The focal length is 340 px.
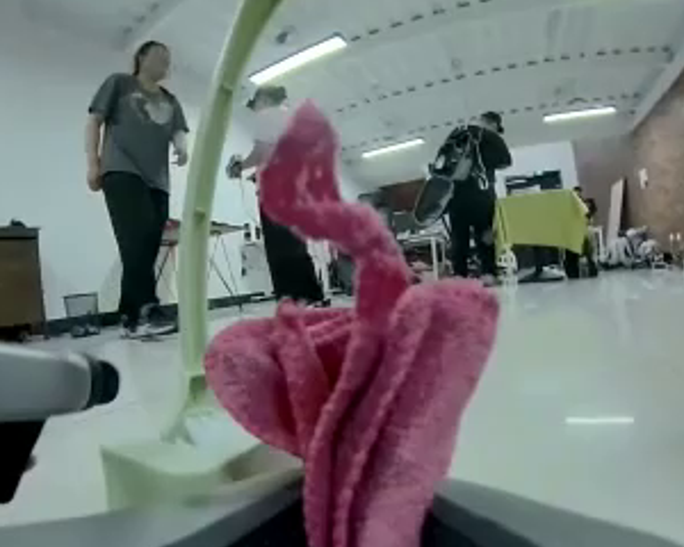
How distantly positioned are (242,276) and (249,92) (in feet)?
8.218

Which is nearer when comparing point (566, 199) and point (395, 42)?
point (566, 199)

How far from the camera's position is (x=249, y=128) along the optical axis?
180.79 inches

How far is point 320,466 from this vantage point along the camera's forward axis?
7.4cm

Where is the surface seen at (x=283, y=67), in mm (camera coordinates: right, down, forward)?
(-620, -2194, 3373)

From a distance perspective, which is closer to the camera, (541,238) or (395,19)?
(541,238)

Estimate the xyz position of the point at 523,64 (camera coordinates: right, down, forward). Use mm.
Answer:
(2417, -2865, 3983)

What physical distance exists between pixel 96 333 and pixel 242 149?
3240 mm

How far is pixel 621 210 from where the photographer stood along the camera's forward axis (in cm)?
523.4

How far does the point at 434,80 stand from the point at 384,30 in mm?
1367

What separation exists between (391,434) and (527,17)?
15.014 ft

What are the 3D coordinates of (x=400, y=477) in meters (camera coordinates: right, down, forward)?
(0.014, 0.049, 0.073)

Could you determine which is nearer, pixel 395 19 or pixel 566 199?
pixel 566 199

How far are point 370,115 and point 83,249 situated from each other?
4605 millimetres

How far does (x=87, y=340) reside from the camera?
1711 millimetres

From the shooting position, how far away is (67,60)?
2.406 meters

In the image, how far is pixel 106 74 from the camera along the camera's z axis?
9.047ft

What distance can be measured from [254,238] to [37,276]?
8.968ft

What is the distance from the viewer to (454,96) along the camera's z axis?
493.2 centimetres

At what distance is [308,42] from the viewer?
3548 mm

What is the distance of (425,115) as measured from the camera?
18.221 feet
